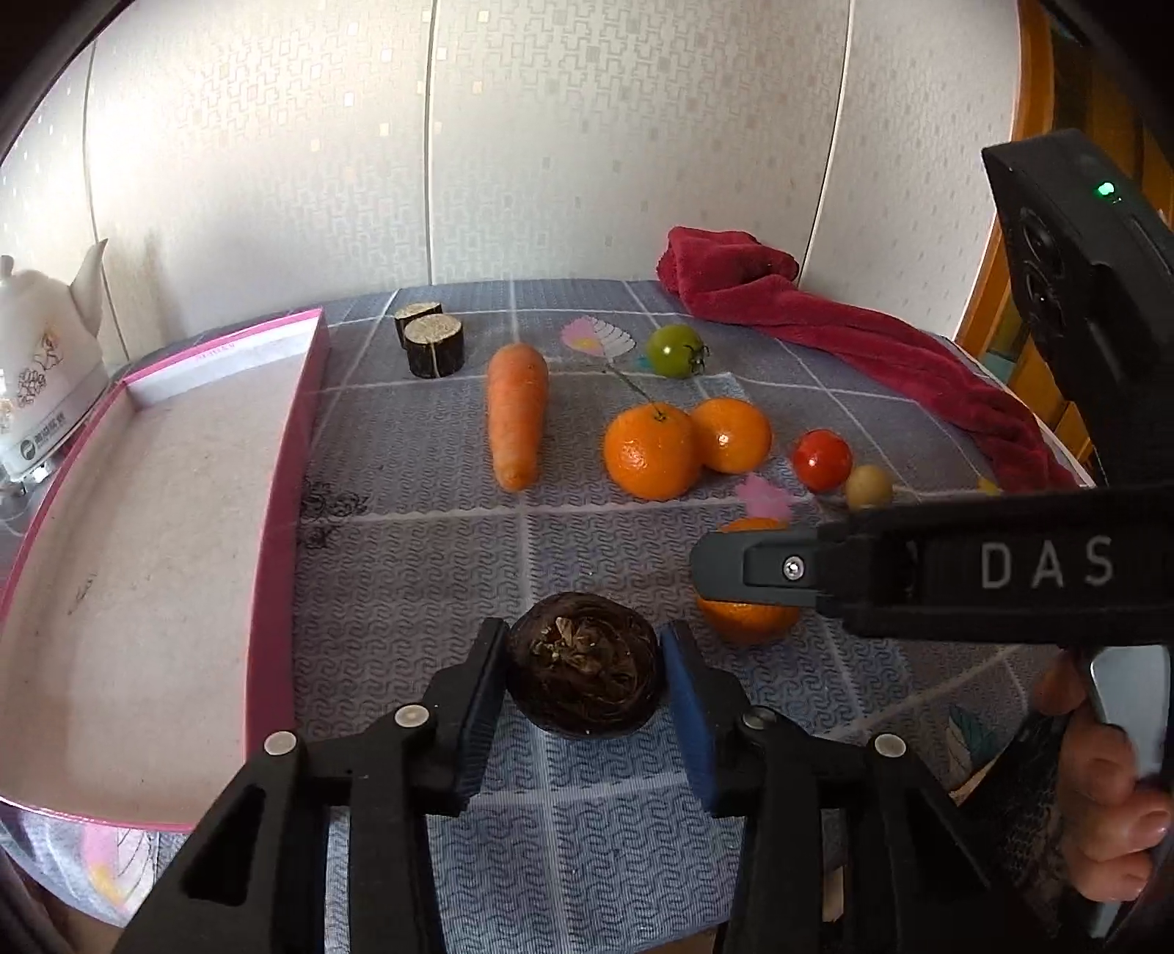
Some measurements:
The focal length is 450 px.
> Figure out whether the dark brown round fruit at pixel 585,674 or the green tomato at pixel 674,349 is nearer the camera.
dark brown round fruit
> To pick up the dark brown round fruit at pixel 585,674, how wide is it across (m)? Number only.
0.037
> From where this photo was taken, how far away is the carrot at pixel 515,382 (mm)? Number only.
192
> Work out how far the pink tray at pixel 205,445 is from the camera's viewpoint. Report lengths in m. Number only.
0.185
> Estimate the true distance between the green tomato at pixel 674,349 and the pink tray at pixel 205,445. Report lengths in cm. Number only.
27.2
